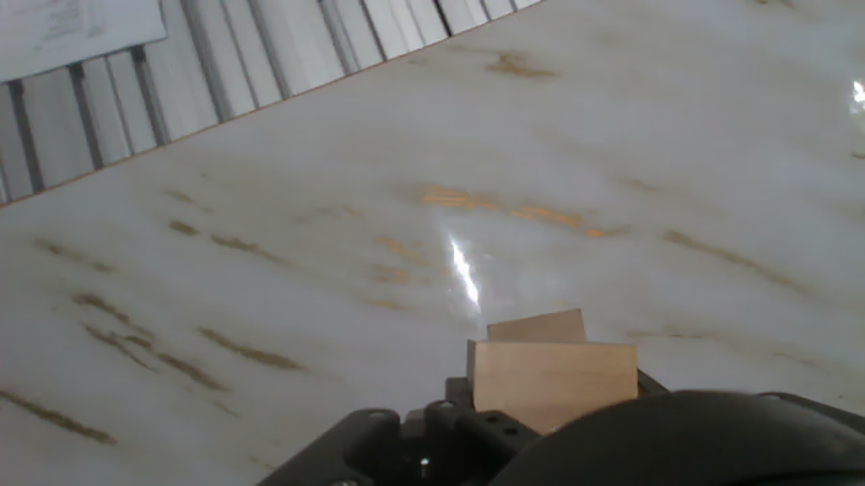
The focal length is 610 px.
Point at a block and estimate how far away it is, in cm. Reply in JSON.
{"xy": [554, 328], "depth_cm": 30.6}
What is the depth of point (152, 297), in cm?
38.3
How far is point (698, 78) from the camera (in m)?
0.38
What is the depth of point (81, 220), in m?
0.40
